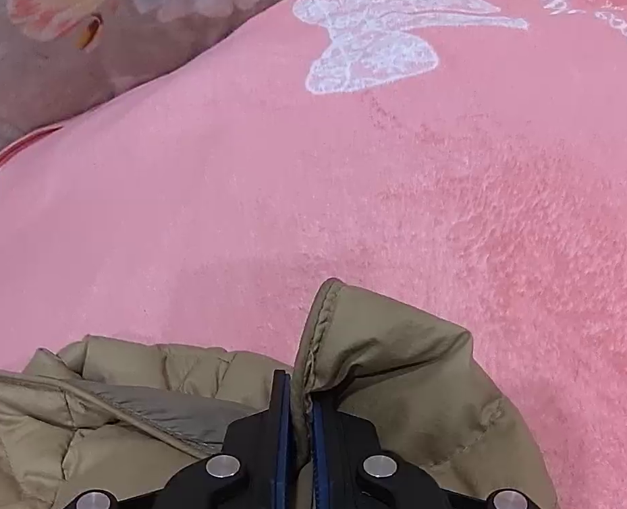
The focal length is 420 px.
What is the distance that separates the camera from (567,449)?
0.100 m

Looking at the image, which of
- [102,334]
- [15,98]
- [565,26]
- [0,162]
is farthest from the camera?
[0,162]

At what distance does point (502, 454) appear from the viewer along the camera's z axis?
0.097m

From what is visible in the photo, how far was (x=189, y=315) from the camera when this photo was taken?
189 mm

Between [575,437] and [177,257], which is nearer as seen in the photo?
[575,437]

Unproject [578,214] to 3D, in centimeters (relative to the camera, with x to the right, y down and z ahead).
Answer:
(11.5, -1.9, 15.5)

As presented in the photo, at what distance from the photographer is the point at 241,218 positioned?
0.741 ft

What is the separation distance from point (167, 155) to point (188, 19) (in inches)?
10.79

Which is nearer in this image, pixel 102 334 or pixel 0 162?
pixel 102 334

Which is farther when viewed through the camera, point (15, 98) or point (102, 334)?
point (15, 98)

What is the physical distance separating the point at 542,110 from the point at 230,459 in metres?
0.236

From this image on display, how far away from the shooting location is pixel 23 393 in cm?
15.3

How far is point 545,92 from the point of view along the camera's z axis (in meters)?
0.218

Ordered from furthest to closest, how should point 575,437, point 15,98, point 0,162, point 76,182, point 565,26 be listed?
point 0,162 → point 15,98 → point 76,182 → point 565,26 → point 575,437

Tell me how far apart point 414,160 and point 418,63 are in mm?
122

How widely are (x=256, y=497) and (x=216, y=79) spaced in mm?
374

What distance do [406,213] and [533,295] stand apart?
0.070 m

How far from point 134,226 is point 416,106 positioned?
20.1 cm

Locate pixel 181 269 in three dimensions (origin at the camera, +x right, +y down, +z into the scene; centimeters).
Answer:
(-7.0, 0.7, 21.5)

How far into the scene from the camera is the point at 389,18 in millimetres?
356

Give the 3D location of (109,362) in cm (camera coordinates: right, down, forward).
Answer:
(-8.8, 4.6, 16.0)

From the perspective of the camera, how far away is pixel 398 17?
0.353 metres

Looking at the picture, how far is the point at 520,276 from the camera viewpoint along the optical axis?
0.145m
